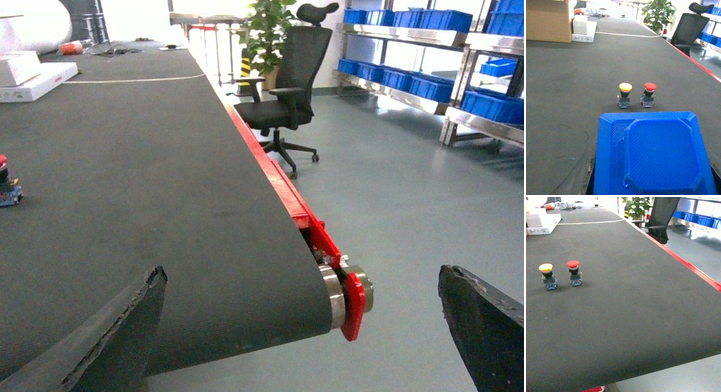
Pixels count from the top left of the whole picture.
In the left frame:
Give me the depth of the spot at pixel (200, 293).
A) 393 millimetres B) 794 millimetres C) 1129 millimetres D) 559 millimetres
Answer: A
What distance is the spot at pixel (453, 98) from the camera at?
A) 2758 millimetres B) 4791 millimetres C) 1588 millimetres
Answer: A
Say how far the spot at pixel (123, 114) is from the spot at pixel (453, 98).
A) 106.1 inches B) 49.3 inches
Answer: A
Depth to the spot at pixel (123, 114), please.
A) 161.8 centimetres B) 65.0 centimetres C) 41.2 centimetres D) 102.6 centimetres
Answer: D
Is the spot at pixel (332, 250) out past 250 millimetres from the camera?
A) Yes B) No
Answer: A
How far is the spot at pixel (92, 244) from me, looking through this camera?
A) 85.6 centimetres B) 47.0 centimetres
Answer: B
